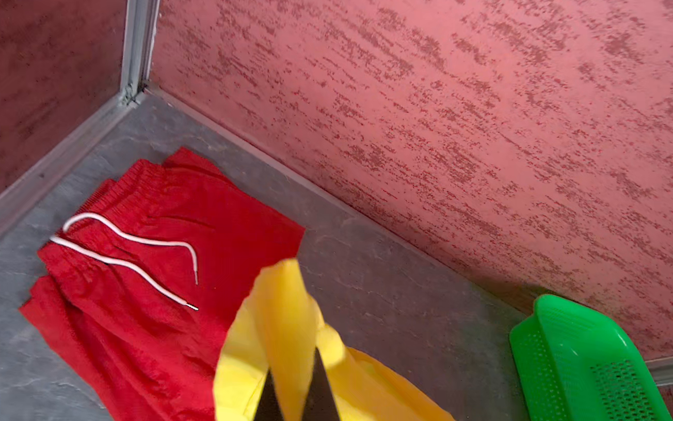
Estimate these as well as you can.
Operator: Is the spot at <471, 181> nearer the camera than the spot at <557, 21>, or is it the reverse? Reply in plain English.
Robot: Of the two, the spot at <471, 181> and the spot at <557, 21>, the one nearest the camera is the spot at <557, 21>.
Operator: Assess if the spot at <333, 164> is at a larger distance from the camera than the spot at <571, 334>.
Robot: No
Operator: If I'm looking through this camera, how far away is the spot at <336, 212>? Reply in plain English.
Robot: The spot at <336, 212> is at a depth of 0.677 m.
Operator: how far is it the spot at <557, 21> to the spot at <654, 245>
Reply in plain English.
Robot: The real-world distance between the spot at <557, 21> and the spot at <654, 245> is approximately 0.410 m.
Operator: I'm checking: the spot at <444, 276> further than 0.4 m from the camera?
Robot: Yes
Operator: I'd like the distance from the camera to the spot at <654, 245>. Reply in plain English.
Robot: The spot at <654, 245> sits 0.631 m from the camera.
